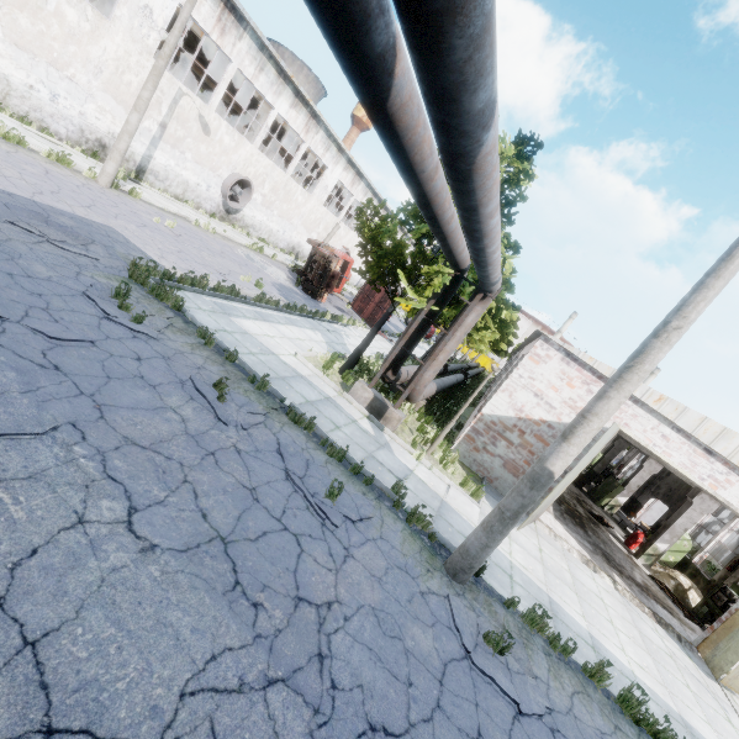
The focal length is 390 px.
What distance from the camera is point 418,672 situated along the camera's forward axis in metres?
4.73

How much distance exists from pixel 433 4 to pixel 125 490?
5080mm

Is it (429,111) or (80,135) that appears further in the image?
(80,135)

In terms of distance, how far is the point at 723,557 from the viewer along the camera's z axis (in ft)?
101

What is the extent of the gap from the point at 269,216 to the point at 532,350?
25201 millimetres

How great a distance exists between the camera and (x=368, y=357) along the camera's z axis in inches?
678

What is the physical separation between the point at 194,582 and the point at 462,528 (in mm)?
6450

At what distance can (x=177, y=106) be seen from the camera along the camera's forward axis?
2061cm

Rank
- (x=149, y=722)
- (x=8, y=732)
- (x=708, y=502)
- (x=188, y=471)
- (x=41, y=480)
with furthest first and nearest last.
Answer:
(x=708, y=502)
(x=188, y=471)
(x=41, y=480)
(x=149, y=722)
(x=8, y=732)

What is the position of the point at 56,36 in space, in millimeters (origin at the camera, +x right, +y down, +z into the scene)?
(-12104, -12870, 15553)

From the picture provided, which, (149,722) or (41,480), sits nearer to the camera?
(149,722)

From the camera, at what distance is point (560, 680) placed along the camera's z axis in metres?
6.31

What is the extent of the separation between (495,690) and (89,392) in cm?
679

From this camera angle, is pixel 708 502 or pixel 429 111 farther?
pixel 708 502

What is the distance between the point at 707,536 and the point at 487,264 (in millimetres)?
41121

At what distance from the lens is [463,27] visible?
89.9 inches

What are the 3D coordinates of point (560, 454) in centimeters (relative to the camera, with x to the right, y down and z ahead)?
(310, 138, 633)

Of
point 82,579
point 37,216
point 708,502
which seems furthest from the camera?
point 708,502

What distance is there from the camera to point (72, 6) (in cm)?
1538

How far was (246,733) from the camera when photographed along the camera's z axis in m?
3.18

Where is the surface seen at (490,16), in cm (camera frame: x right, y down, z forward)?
(73, -211, 236)

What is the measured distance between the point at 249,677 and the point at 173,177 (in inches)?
1015

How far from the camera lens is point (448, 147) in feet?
11.7
